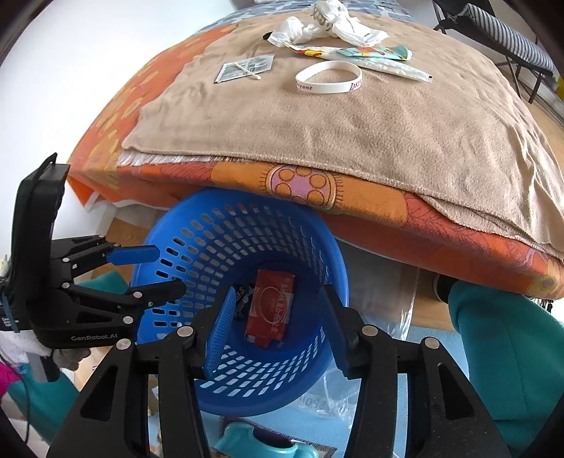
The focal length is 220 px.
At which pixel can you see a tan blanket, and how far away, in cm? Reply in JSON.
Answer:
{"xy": [352, 123], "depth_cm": 15.7}

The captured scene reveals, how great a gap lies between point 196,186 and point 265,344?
1.009 ft

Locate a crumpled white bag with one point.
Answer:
(324, 25)

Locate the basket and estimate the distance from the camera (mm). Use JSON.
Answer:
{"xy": [211, 200], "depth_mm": 255}

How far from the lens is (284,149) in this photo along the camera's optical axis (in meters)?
0.17

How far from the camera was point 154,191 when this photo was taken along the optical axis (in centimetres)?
30.2

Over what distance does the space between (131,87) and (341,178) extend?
0.72 meters

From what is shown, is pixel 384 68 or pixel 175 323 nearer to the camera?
pixel 384 68

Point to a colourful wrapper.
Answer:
(372,53)

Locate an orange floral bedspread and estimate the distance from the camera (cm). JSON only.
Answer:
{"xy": [370, 197], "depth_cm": 14.1}

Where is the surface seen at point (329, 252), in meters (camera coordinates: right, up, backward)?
(0.045, -0.016, -0.185)

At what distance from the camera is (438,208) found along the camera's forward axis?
4.86 inches

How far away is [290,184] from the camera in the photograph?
157 mm

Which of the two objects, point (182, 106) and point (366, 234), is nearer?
point (366, 234)

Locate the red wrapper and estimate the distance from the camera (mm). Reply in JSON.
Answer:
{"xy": [271, 310], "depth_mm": 398}

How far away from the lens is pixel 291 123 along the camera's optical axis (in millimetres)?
171

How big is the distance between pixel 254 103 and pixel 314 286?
331 millimetres

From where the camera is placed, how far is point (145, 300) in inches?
5.19

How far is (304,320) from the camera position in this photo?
1.263ft

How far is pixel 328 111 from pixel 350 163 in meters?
0.06

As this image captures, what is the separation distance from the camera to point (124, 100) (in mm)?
395

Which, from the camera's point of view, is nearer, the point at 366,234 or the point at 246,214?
the point at 366,234

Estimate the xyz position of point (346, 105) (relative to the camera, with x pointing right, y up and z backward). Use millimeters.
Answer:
(62, 115, -163)
